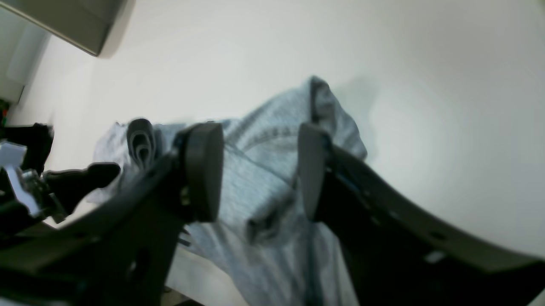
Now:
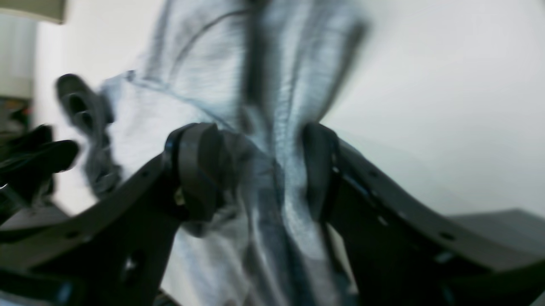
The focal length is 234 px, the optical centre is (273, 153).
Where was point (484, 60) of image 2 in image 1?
[414, 176]
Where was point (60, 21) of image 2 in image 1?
[96, 54]
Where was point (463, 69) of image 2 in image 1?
[406, 178]
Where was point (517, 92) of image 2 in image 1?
[425, 191]
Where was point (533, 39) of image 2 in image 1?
[431, 173]
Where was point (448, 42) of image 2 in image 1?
[401, 165]
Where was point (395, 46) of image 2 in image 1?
[380, 161]
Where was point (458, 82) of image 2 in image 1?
[404, 183]
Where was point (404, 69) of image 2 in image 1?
[383, 172]
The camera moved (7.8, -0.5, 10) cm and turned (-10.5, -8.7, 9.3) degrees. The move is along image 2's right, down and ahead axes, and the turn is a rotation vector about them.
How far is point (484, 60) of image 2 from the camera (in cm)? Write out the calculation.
Match in image 1: (414, 176)
Lens distortion: small
Without the rotation = (414, 176) rotated by (10.5, 8.7, -9.3) degrees = (468, 104)
Shift in y = 104 − 60 = 44 px
Pixels from centre = 104 − 153 = -49 px
Depth = (focal length × move down − pixels from centre × move ahead) / shift = (234 × (-0.5) − (-49) × 10) / 44 = (-117 − (-490)) / 44 = 373 / 44 = 8.5 cm
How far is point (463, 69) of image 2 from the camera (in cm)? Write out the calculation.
Match in image 1: (406, 178)
Lens distortion: small
Without the rotation = (406, 178) rotated by (10.5, 8.7, -9.3) degrees = (458, 108)
Shift in y = 108 − 69 = 39 px
Pixels from centre = 108 − 153 = -45 px
Depth = (focal length × move down − pixels from centre × move ahead) / shift = (234 × (-0.5) − (-45) × 10) / 39 = (-117 − (-450)) / 39 = 333 / 39 = 8.5 cm
